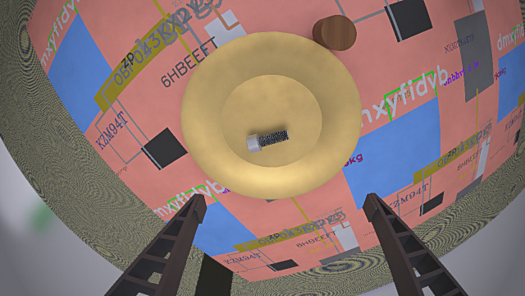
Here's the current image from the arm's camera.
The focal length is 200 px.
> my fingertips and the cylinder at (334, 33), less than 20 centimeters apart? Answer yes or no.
Yes
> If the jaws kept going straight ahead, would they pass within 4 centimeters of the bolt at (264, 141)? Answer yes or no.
Yes
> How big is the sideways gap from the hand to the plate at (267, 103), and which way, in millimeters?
14 left
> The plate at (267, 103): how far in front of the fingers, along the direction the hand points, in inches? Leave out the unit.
4.0
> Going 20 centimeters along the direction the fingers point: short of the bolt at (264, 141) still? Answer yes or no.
No
